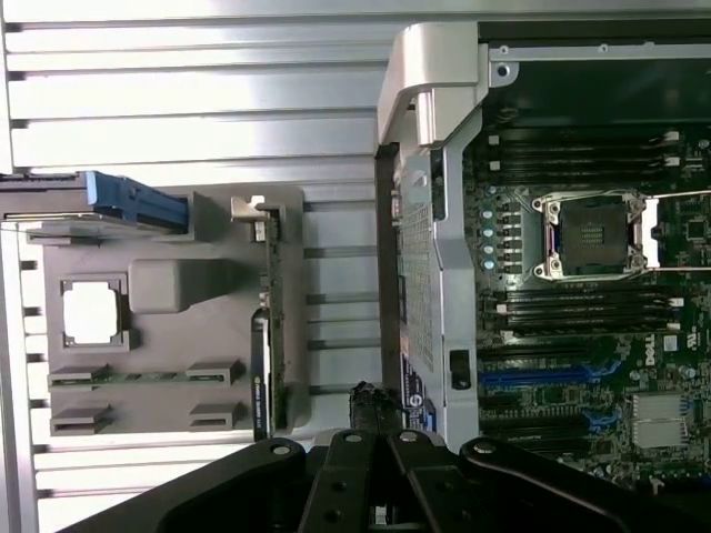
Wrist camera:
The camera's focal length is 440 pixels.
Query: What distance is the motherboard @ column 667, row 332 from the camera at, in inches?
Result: Approximately 14.5 inches
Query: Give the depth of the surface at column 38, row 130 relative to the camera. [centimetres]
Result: Approximately 36.9 centimetres
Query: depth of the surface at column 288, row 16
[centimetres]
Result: Approximately 37.0 centimetres
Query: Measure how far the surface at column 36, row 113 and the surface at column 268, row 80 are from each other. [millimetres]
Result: Approximately 200 millimetres
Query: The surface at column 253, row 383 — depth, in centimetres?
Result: Approximately 30.0 centimetres
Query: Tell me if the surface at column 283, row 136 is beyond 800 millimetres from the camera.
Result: No
